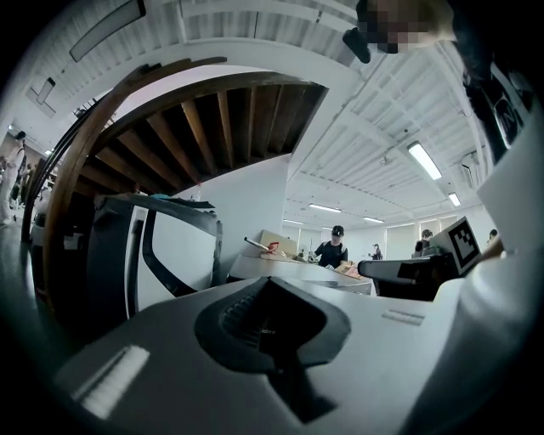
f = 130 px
depth margin the surface at (x=328, y=229) over the surface at (x=172, y=140) (centimeters): 481.5
the surface at (x=190, y=207) depth (centimeters): 57.9
depth reading for the surface at (x=202, y=142) (centimeters): 113.6
d(the surface at (x=328, y=229), the surface at (x=202, y=142)) (centimeters): 595.9
